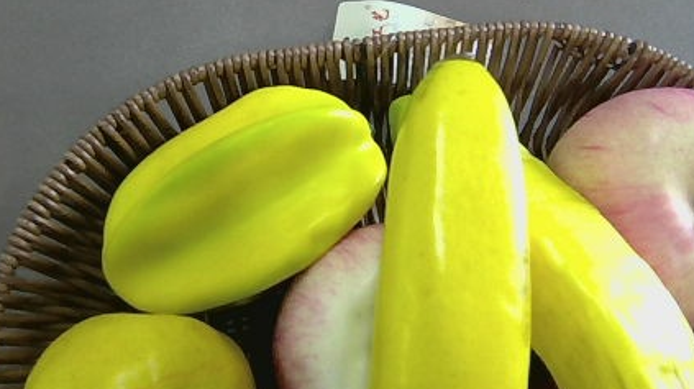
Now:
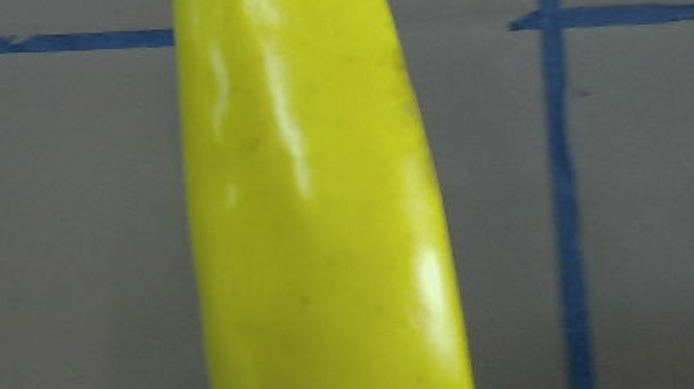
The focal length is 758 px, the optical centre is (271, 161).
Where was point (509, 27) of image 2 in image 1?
out of view
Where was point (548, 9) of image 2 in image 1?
out of view
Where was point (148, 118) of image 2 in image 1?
out of view
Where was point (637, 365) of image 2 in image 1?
out of view
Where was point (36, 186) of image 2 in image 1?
out of view
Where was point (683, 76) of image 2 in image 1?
out of view
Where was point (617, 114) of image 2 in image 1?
out of view
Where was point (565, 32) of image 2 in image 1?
out of view
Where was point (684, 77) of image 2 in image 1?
out of view
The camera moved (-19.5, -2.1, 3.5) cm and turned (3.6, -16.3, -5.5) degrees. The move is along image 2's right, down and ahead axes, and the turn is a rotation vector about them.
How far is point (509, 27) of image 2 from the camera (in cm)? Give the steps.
Same point in image 1: out of view, so can't triangulate
Depth by eye ~ 34.4 cm
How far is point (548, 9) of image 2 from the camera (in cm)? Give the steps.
Same point in image 1: out of view, so can't triangulate
Depth by eye ~ 34.3 cm
